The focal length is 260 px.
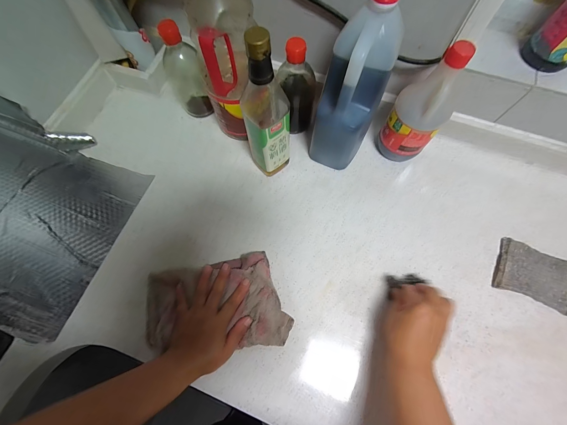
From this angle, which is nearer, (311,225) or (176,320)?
(176,320)

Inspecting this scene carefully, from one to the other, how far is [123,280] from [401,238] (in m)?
0.506

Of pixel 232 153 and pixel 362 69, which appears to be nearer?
pixel 362 69

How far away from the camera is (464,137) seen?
1.755ft

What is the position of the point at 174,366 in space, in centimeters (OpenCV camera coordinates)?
(-14.9, 21.1, 34.9)

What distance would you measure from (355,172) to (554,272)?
1.240 feet

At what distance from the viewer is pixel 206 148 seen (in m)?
0.534

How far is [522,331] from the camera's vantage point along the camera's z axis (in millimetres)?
419

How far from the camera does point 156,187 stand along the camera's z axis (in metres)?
0.508

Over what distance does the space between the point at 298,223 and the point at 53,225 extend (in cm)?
47.4

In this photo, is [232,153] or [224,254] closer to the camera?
[224,254]

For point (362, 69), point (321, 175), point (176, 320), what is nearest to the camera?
point (362, 69)

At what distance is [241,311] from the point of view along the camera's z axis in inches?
16.16

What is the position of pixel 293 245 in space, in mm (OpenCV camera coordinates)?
(19, 60, 465)

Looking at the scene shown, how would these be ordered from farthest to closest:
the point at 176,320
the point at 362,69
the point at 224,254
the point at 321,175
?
the point at 321,175
the point at 224,254
the point at 176,320
the point at 362,69

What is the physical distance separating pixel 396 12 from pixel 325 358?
1.638ft

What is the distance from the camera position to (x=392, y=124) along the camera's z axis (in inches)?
17.69

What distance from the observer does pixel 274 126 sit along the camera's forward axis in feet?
1.243

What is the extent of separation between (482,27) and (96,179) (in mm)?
710

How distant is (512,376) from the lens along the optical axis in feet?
1.305

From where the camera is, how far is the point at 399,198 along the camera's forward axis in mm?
497

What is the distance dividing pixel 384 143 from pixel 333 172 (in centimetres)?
11.1

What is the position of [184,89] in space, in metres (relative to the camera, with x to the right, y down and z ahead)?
(-0.210, -0.260, 0.542)
